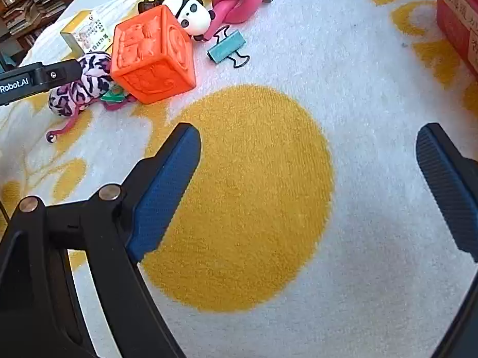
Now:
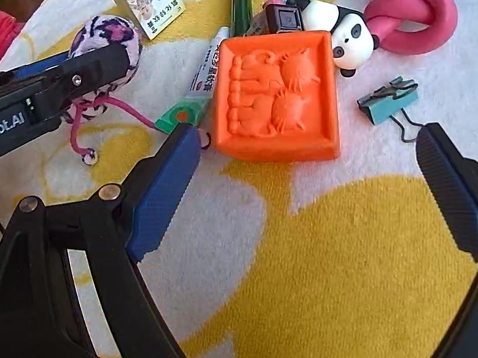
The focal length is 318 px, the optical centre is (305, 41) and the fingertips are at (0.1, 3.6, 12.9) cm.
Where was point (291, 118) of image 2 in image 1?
[146, 50]
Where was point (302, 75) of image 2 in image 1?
[152, 29]
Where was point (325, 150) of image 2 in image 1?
[174, 72]
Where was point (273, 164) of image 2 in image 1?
[158, 102]
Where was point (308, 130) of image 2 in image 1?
[154, 53]
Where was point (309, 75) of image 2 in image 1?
[155, 28]
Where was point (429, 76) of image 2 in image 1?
[258, 30]
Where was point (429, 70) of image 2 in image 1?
[258, 27]
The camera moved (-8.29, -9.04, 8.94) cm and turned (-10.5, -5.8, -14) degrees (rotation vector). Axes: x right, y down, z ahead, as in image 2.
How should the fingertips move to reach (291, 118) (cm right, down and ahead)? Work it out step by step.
In image 1: (146, 50)
Lens distortion: large, but it has little effect on this depth
Without the rotation = (146, 50) rotated by (10.5, 5.8, 14) degrees = (191, -42)
Parallax in y = -42 - 118 = -160 px
Pixels from centre = -42 - 41 = -83 px
Depth = (focal length × move down - pixels from centre × move ahead) / parallax = (318 × (-9.04) - (-83) × 8.94) / (-160) = (-2874.72 - (-742.02)) / (-160) = -2132.7 / (-160) = 13.3 cm
Right of the camera = (x - centre x) × depth / focal length = (291 - 305) × 13.3 / 318 = -0.6 cm
Down from the camera = (y - centre y) × depth / focal length = (118 - 41) × 13.3 / 318 = 3.2 cm
Offset = (right, down, depth) - fingertips = (-0.6, 3.2, 13.3) - (0.1, 3.6, 12.9) = (-0.7, -0.4, 0.4) cm
Between the fingers? yes
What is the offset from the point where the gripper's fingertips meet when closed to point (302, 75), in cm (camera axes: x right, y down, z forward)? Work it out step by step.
In image 1: (152, 29)
Lens distortion: large, but it has little effect on this depth
Without the rotation = (152, 29) rotated by (10.5, 5.8, 14) degrees = (200, -61)
Parallax in y = -61 - 75 = -136 px
Pixels from centre = -61 - 41 = -102 px
Depth = (focal length × move down - pixels from centre × move ahead) / parallax = (318 × (-9.04) - (-102) × 8.94) / (-136) = (-2874.72 - (-911.88)) / (-136) = -1962.84 / (-136) = 14.4 cm
Right of the camera = (x - centre x) × depth / focal length = (302 - 305) × 14.4 / 318 = -0.1 cm
Down from the camera = (y - centre y) × depth / focal length = (75 - 41) × 14.4 / 318 = 1.5 cm
Offset = (right, down, depth) - fingertips = (-0.1, 1.5, 14.4) - (0.1, 3.6, 12.9) = (-0.2, -2.1, 1.5) cm
Between the fingers? no
